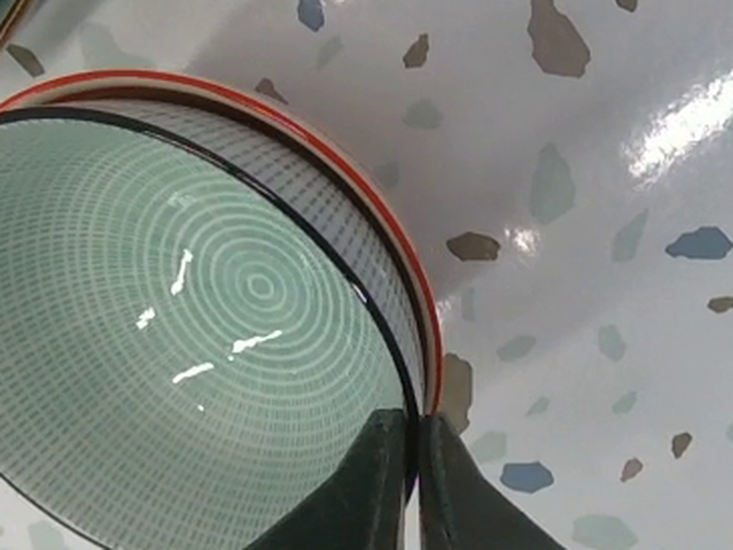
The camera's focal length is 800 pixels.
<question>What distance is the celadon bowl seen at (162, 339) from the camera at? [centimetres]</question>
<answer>Estimated at 19.7 cm.</answer>
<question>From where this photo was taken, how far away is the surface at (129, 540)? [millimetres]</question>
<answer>Roughly 183 mm from the viewpoint.</answer>
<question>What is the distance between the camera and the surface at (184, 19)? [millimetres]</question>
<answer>Roughly 205 mm from the viewpoint.</answer>
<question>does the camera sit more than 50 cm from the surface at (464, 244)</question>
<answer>No.</answer>
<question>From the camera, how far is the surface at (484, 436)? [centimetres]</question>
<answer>It's roughly 23.3 cm from the lens.</answer>
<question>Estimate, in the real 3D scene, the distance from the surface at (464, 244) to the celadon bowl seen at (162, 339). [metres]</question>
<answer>My estimate is 0.081 m.</answer>
